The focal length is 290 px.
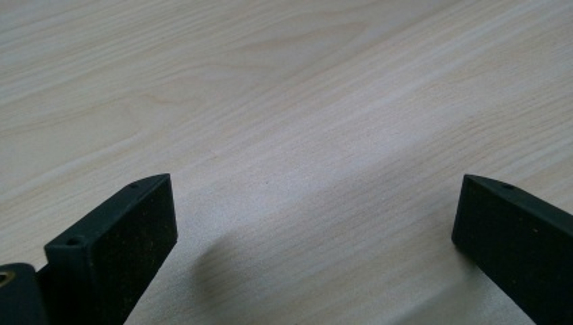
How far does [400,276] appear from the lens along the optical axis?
0.419 ft

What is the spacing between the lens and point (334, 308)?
12.5cm

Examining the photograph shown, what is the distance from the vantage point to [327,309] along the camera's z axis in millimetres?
125
